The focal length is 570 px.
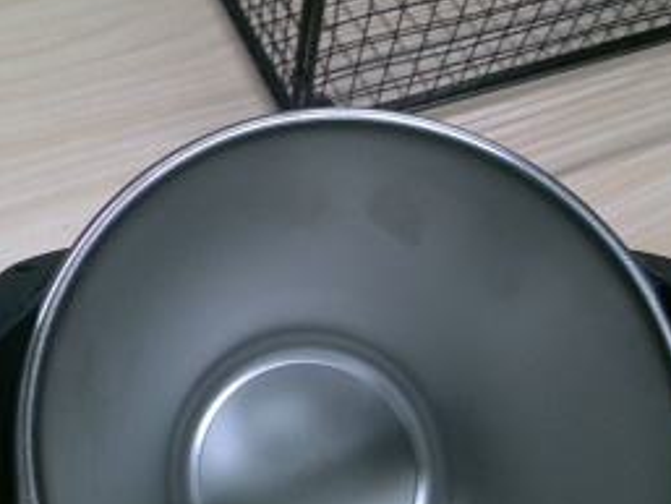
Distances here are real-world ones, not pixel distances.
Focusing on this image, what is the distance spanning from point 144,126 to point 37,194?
49mm

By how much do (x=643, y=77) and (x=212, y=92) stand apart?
20.1cm

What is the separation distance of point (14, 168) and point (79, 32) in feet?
0.253

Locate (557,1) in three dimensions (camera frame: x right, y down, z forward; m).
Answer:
(0.112, -0.127, 0.292)

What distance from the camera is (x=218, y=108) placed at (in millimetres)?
234

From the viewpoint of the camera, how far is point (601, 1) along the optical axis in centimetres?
29.6

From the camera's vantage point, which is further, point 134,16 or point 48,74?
point 134,16

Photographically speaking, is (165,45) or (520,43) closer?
(165,45)

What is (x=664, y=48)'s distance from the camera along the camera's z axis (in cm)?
28.7

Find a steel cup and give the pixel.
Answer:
(361, 353)

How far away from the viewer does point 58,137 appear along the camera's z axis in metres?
0.217

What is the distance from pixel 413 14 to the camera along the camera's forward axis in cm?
27.6

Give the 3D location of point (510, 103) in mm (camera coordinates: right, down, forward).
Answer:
(77, -66, 256)

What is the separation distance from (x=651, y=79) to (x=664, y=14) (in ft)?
0.160

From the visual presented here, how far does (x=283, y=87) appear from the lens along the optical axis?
0.234 metres

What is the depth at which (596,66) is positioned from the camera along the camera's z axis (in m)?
0.274

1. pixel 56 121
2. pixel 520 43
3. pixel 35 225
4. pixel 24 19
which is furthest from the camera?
pixel 520 43

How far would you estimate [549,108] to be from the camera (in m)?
0.257
